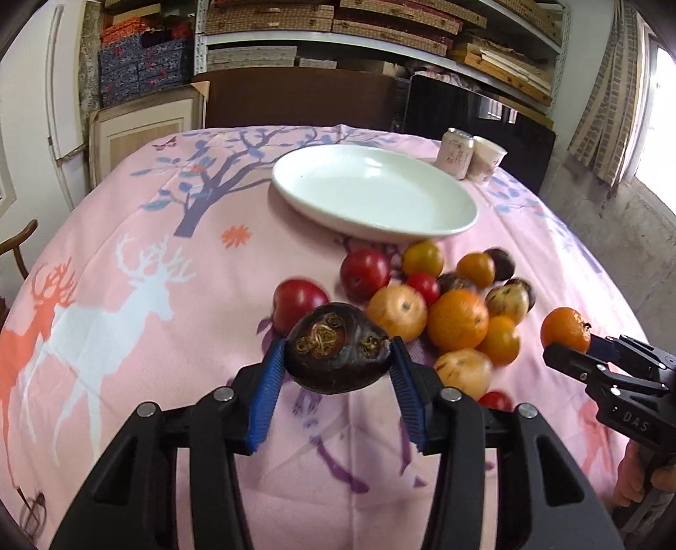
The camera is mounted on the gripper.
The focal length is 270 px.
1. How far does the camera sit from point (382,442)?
~13.8 cm
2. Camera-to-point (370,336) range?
~11.3 cm
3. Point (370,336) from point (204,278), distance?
~16.3 cm
